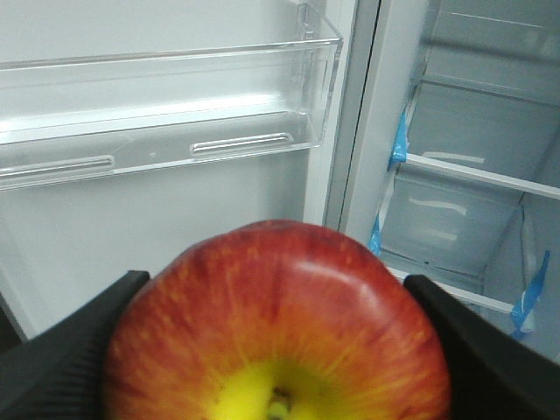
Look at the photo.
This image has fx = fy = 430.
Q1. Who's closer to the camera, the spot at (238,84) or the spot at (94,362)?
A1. Should be the spot at (94,362).

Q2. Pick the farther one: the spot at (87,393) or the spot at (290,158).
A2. The spot at (290,158) is further.

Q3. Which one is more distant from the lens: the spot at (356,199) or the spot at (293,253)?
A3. Probably the spot at (356,199).

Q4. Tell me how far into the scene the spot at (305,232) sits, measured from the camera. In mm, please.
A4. It's about 100mm away.

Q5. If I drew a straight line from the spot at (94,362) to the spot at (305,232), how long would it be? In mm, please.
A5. Looks like 51mm.

